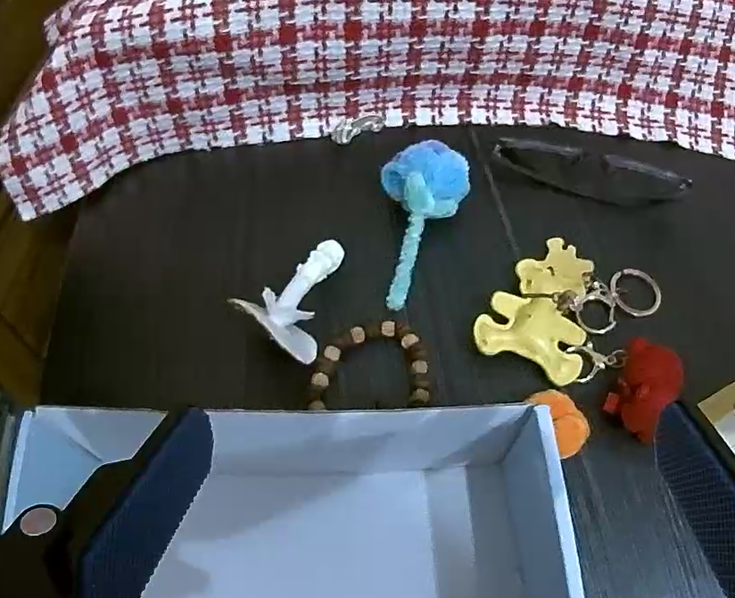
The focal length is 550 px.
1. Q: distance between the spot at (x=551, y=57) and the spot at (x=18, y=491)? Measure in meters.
0.422 m.
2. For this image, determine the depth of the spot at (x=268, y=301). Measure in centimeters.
27.3 cm.
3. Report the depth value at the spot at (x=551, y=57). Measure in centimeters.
35.8 cm.
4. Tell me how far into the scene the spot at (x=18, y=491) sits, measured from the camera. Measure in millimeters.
194 mm.
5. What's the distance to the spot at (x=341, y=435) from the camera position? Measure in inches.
8.7 in.
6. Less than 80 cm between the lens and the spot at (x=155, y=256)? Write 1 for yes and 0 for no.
1
